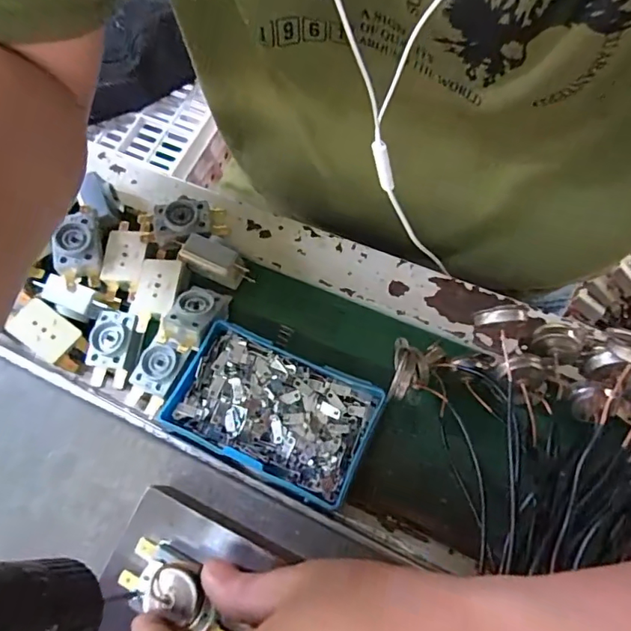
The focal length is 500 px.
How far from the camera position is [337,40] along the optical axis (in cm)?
26.6

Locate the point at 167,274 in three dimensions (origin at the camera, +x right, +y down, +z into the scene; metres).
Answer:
(-0.097, -0.027, 0.327)

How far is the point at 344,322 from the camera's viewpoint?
343mm

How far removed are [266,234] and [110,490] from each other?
18.8 cm

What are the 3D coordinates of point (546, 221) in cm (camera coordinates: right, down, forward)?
(13.8, -5.6, 30.0)

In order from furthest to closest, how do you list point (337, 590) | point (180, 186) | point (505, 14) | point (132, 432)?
point (180, 186)
point (132, 432)
point (505, 14)
point (337, 590)

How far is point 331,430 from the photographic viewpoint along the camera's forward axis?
11.47 inches

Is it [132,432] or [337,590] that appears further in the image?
[132,432]

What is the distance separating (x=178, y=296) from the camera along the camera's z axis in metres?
0.319

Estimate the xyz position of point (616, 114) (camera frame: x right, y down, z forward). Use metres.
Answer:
(0.134, -0.090, 0.223)

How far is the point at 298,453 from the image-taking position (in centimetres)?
28.9

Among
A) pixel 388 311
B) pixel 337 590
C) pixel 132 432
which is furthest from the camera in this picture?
pixel 388 311

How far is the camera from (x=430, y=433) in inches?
11.56

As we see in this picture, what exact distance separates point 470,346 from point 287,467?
0.132m

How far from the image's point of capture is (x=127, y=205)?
14.53 inches

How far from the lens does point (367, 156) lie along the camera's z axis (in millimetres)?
313

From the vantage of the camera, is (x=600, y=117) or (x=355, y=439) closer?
(x=600, y=117)

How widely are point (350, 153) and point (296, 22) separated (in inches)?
3.29

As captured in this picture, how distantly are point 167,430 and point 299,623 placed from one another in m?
0.159

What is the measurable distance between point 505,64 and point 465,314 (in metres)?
0.145

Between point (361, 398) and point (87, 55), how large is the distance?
243mm

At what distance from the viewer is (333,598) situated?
0.160 meters

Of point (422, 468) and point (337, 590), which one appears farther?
point (422, 468)
